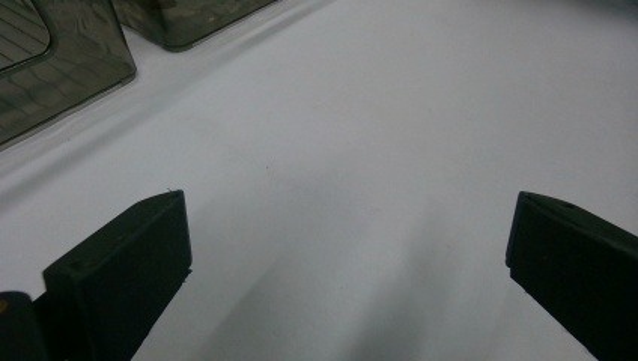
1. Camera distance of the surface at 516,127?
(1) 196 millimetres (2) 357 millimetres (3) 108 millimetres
(1) 196 millimetres
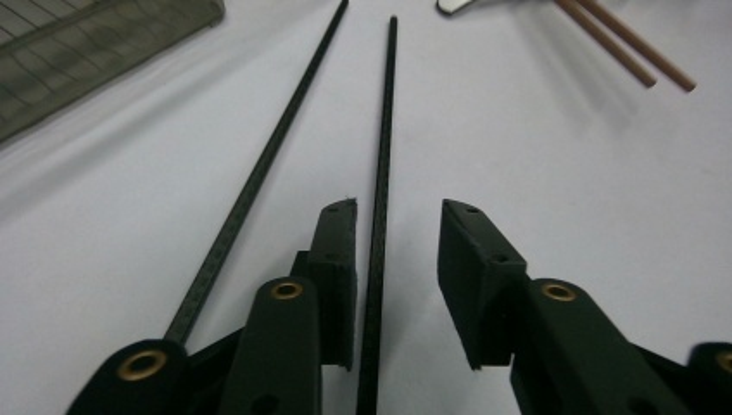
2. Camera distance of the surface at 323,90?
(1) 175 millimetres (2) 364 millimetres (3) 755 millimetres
(1) 175 millimetres
